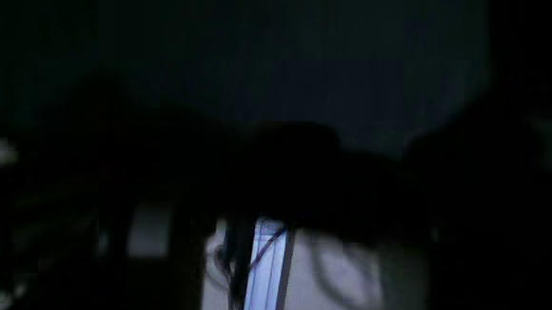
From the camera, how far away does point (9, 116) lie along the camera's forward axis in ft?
0.566

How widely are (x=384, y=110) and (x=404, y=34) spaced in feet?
0.063

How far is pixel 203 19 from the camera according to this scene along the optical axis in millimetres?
150

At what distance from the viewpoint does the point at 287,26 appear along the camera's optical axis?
143 millimetres

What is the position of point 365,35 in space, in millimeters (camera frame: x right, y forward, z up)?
(23, 138, 30)

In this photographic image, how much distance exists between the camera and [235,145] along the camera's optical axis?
15.2 cm

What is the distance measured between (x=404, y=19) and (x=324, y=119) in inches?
1.25

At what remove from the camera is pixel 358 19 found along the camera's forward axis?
0.453 ft

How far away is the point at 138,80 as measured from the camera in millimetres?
158

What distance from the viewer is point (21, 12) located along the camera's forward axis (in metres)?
0.166

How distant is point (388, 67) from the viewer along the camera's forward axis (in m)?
0.137

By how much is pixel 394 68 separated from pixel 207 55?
52 millimetres

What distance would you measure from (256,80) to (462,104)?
0.055m

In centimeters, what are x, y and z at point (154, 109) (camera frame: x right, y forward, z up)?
(-3.6, 15.8, 1.3)

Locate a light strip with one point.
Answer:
(265, 281)
